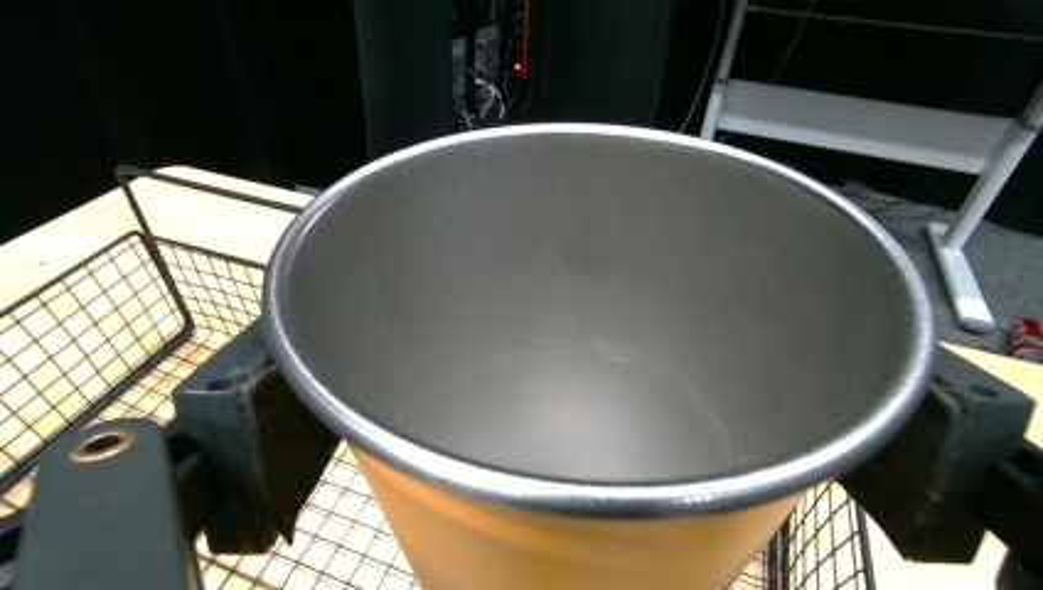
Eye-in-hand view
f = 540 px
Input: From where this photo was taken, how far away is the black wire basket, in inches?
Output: About 13.5 inches from the camera.
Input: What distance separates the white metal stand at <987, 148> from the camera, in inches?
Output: Around 53.2 inches.
